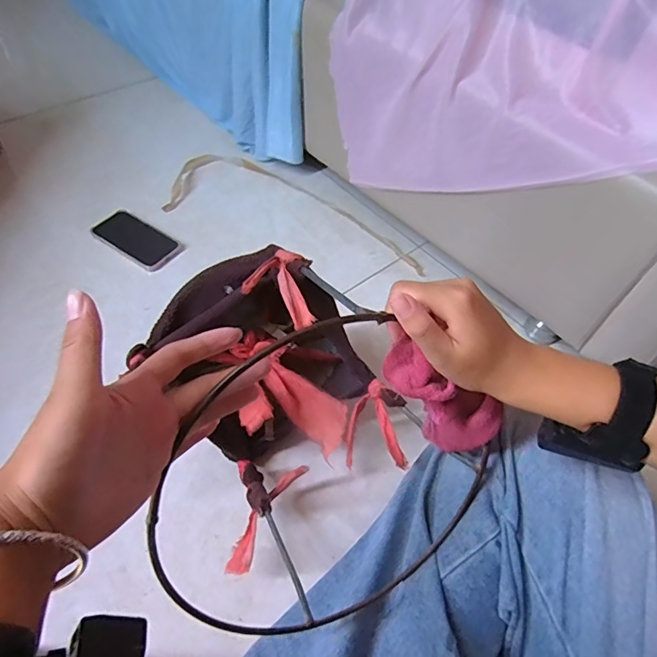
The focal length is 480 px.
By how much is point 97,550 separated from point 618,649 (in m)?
0.51

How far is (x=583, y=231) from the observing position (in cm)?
58.6

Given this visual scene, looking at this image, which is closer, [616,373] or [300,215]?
[616,373]

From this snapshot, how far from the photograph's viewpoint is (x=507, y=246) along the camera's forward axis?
681mm

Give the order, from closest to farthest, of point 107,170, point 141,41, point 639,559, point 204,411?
point 204,411 < point 639,559 < point 107,170 < point 141,41

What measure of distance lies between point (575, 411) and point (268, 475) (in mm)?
392

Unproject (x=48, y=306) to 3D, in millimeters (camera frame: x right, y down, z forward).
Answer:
(-426, -33, 728)

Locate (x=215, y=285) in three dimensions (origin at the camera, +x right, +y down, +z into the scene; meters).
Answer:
(-0.124, -0.048, 0.524)

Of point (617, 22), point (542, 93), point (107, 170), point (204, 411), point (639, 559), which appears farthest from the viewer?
point (107, 170)

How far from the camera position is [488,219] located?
0.68 m

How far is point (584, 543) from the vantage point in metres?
0.40

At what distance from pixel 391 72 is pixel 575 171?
0.947 feet

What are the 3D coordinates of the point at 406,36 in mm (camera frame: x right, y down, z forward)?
(104, -388, 634)

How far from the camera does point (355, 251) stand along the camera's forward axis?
849 millimetres

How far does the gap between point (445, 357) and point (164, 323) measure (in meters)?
0.32

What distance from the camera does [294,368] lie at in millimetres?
571

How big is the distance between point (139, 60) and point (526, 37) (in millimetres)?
1000

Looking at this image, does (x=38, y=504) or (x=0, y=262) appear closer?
(x=38, y=504)

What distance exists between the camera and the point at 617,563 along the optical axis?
39.2 centimetres

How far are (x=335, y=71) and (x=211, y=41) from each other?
1.185 ft

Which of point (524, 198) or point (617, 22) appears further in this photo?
point (524, 198)

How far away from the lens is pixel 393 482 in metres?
0.60

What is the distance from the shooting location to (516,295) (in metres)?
0.72
